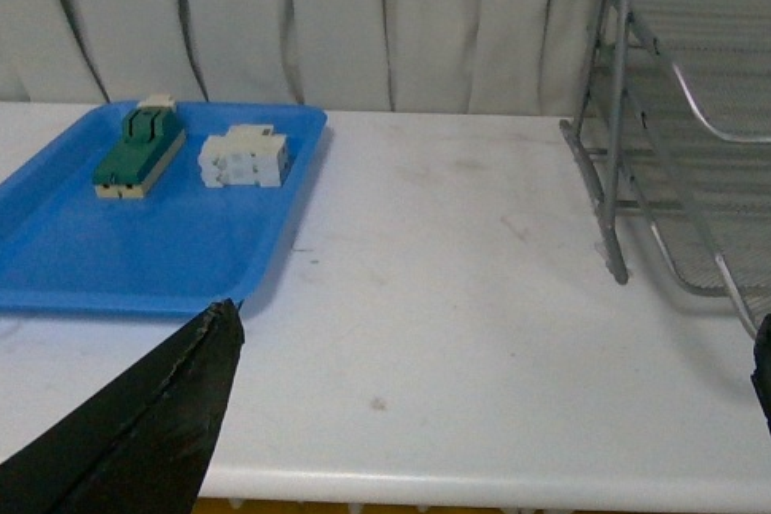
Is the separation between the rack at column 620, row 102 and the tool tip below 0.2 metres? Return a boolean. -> false
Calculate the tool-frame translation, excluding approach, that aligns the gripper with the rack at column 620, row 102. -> right 0.143 metres, down 0.133 metres
